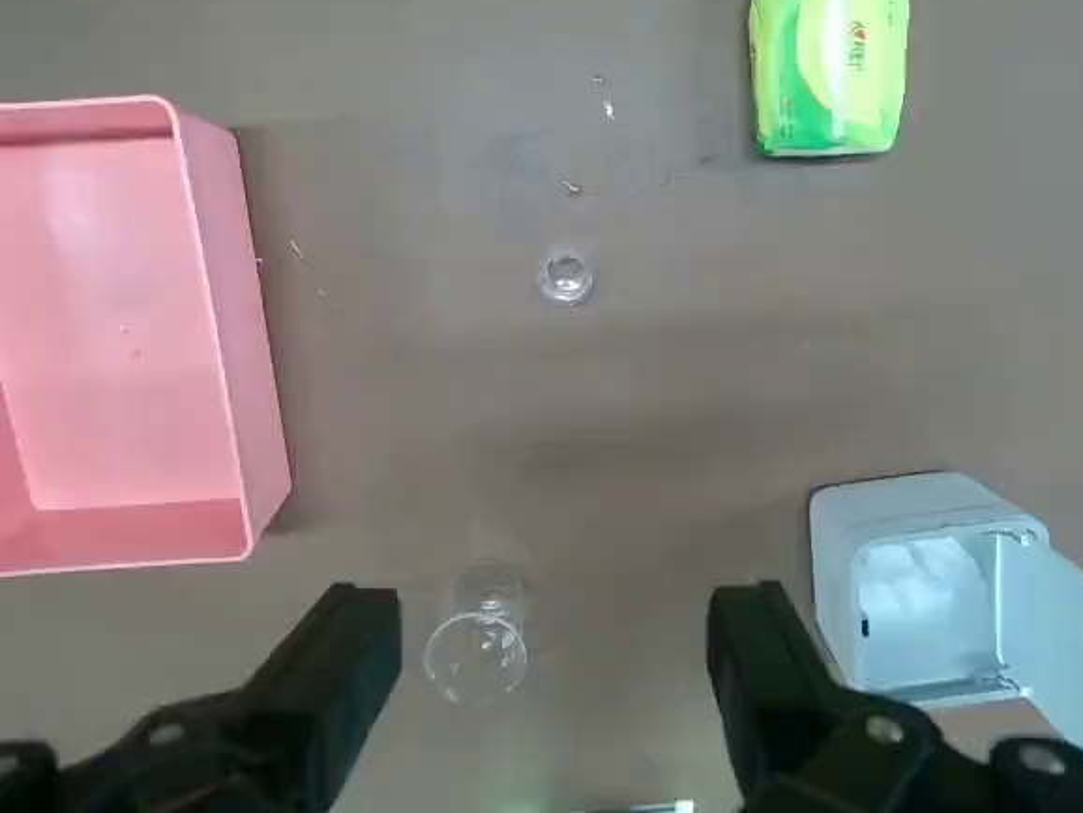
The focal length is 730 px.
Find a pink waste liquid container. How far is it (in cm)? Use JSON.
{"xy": [111, 347], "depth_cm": 58.6}
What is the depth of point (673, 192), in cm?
57.5
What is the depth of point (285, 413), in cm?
60.3
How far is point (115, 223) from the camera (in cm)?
56.5
